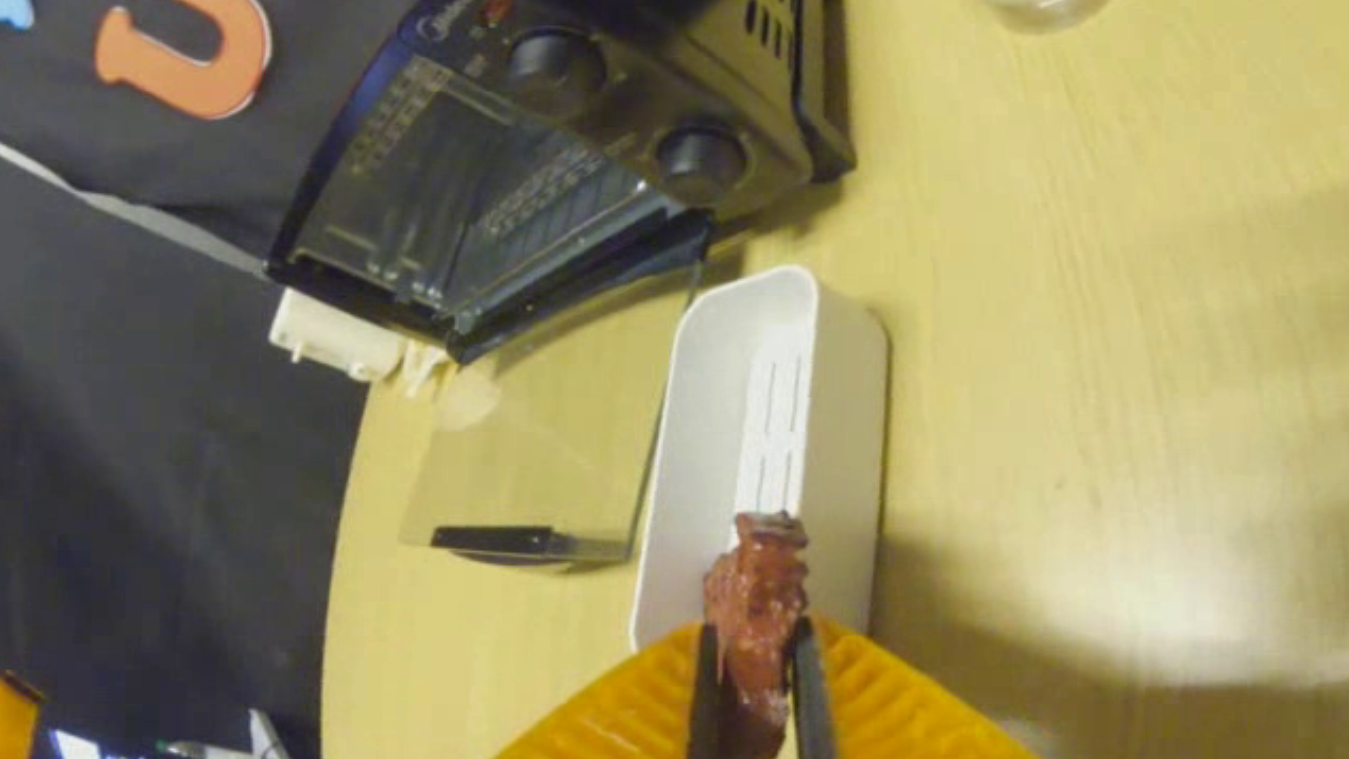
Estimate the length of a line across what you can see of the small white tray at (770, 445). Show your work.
Actual size ~ 8.2 cm
Opposite edges: (654, 450), (880, 474)
Size in the image = sqrt((880 - 654)**2 + (474 - 450)**2) = 227 px
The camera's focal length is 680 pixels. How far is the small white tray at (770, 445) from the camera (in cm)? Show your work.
Depth = focal length * actual size / size in the image = 680 * 8.2 / 227 = 24.6 cm
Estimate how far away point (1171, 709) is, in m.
0.135
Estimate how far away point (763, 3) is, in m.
0.282
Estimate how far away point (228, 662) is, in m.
0.856
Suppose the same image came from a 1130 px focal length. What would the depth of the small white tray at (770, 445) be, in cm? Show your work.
Depth = focal length * actual size / size in the image = 1130 * 8.2 / 227 = 40.8 cm
